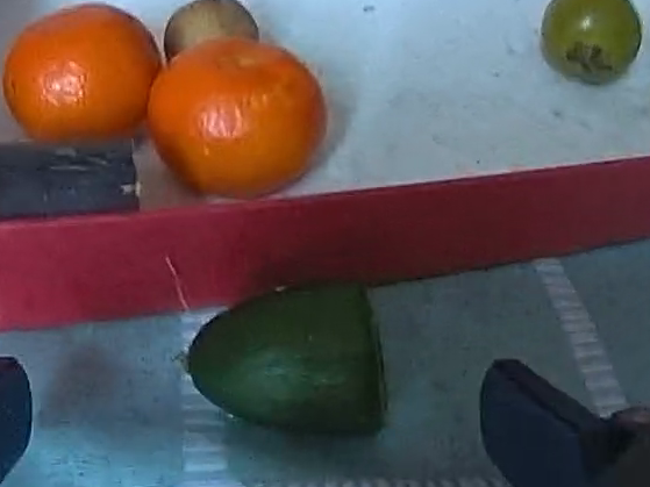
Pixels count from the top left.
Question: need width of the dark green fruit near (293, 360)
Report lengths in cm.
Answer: 3.7 centimetres

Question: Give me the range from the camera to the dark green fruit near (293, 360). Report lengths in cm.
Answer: 15.6 centimetres

